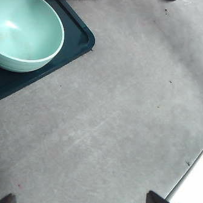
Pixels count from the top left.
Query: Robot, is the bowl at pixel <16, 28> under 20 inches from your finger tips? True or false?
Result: true
